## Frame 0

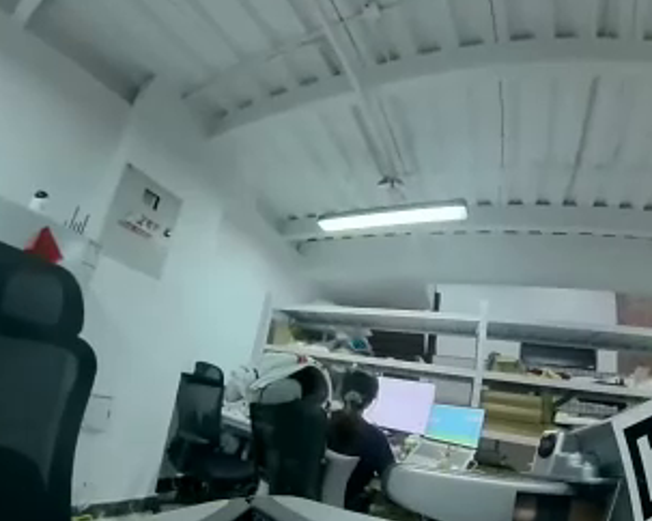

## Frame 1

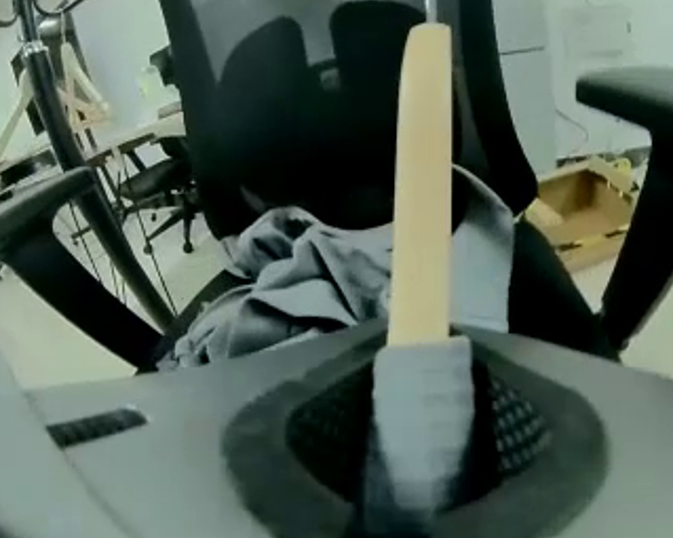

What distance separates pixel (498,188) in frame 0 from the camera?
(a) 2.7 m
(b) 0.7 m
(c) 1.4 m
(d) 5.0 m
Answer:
(a)
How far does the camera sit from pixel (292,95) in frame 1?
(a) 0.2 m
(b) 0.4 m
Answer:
(b)
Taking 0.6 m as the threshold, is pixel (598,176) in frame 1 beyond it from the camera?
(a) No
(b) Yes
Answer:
(b)
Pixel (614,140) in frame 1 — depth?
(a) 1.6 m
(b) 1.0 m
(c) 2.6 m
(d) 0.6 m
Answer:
(b)
